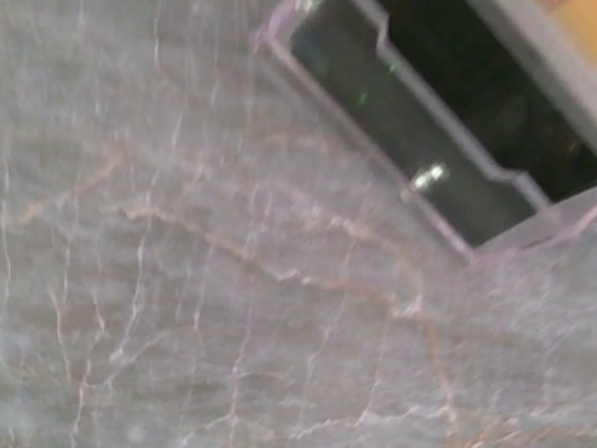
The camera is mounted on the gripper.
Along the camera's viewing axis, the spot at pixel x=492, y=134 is 0.188 m out.
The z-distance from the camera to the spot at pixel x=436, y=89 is 0.187 m.
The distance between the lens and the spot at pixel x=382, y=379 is 0.223 m.
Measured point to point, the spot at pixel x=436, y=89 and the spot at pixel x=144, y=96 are 0.088 m apart.
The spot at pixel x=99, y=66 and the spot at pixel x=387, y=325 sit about 0.121 m from each other.
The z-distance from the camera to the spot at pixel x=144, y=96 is 0.212 m.
